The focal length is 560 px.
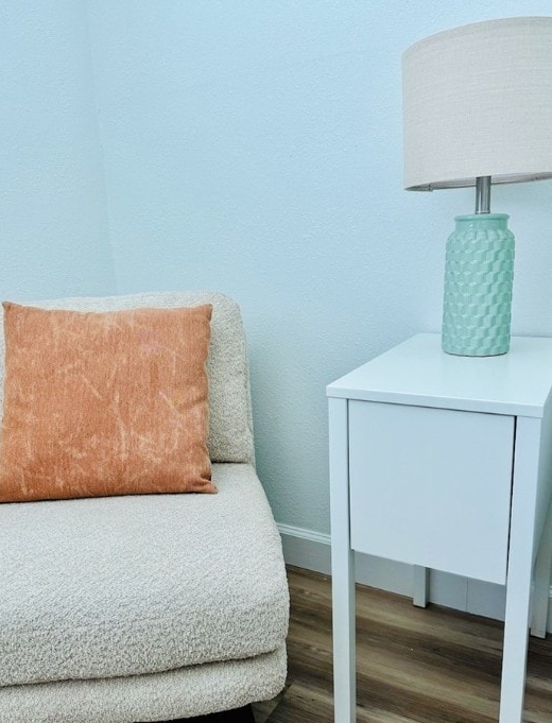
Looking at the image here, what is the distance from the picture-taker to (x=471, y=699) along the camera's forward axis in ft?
3.57

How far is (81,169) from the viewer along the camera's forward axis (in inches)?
62.3

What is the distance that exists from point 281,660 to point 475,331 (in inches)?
24.9

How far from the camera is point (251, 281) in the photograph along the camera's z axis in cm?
147

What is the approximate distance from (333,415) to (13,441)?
598 mm

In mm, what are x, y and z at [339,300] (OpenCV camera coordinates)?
(153, -146, 1357)

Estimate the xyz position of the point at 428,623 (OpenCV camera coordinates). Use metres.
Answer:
(0.35, 0.61, 1.30)

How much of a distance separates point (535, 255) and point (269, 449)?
819 mm

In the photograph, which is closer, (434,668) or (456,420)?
(456,420)

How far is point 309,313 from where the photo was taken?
141 centimetres

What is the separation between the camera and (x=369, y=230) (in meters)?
1.28

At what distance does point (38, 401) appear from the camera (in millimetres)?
1044

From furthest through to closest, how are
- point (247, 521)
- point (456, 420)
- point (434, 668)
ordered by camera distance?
point (434, 668), point (247, 521), point (456, 420)

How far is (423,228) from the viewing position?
122 centimetres

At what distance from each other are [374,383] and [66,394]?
0.57 m

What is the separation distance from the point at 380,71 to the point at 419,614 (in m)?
1.23

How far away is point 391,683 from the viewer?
44.7 inches

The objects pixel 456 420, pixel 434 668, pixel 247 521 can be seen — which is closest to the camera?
pixel 456 420

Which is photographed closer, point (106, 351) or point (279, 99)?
point (106, 351)

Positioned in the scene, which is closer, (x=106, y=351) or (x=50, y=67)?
(x=106, y=351)

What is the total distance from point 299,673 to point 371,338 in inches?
29.5

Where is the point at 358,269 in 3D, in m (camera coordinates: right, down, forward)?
(0.19, -0.22, 1.32)

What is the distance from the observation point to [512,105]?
2.71 feet
